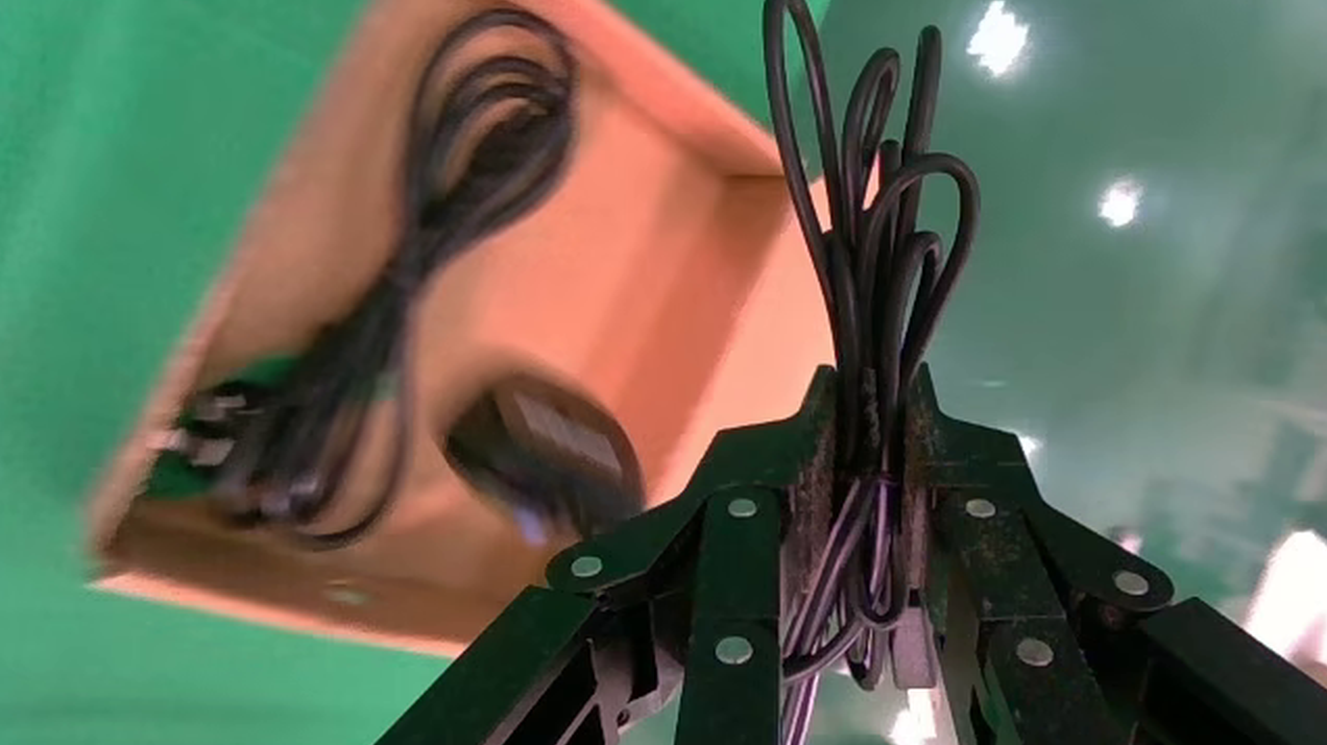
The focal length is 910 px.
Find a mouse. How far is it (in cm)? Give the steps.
Pixel: (547, 460)
Opposite edges: (511, 507), (598, 406)
Size in pixels = √((598 - 511)² + (507 - 406)²) = 133 px
True size ≈ 6.2 cm
Distance = focal length · true size / size in pixels = 910 · 6.2 / 133 = 42.4 cm
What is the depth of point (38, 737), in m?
0.309
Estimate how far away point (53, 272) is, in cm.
28.5
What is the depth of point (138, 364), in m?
0.305
